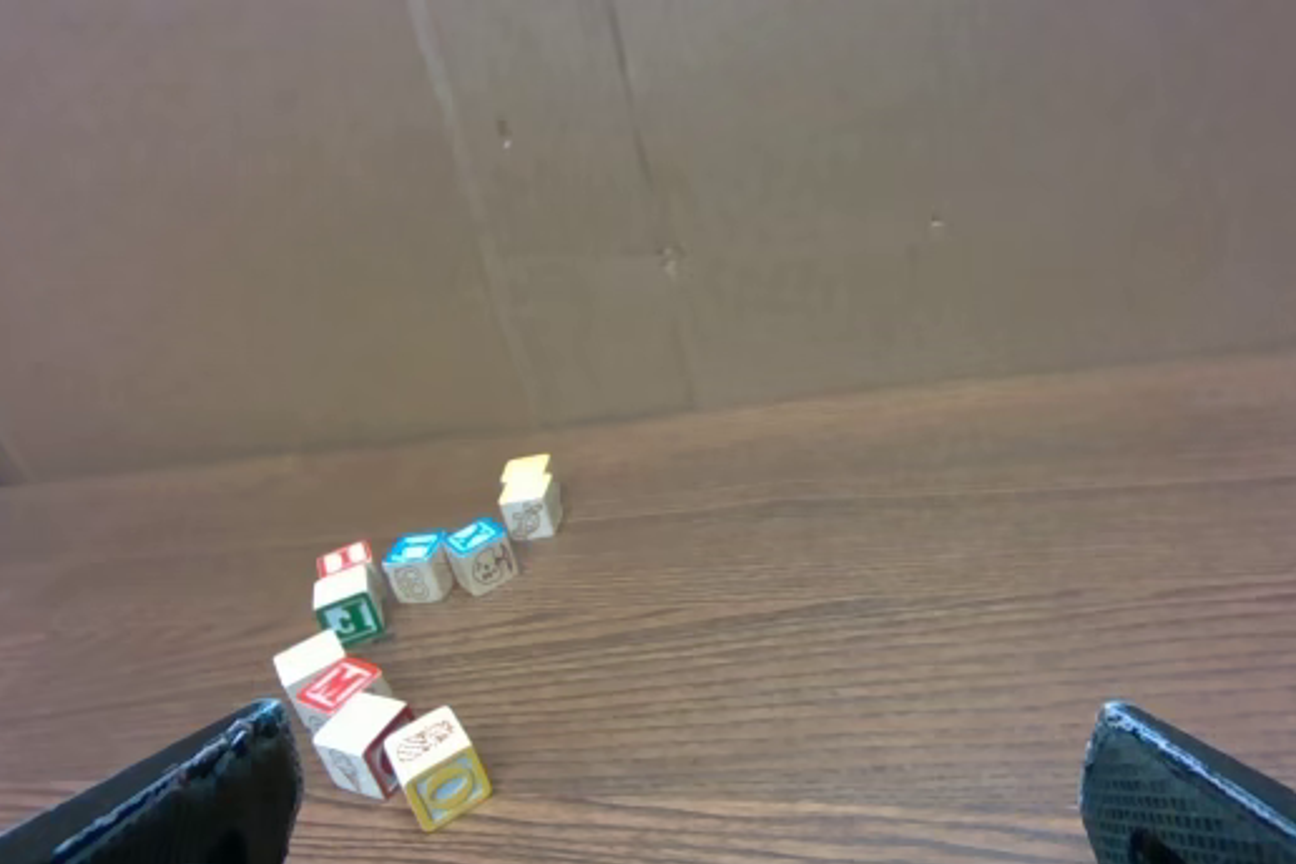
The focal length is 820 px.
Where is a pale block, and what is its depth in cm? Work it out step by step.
Location: (478, 543)
Edges: (468, 527), (497, 586)
Apparent size = sqrt((497 - 468)^2 + (586 - 527)^2) = 66 px
True size: about 3.8 cm
Distance = focal length * true size / apparent size = 820 * 3.8 / 66 = 47.2 cm
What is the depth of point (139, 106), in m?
0.641
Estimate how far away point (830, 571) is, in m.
0.428
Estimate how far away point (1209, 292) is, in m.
0.539
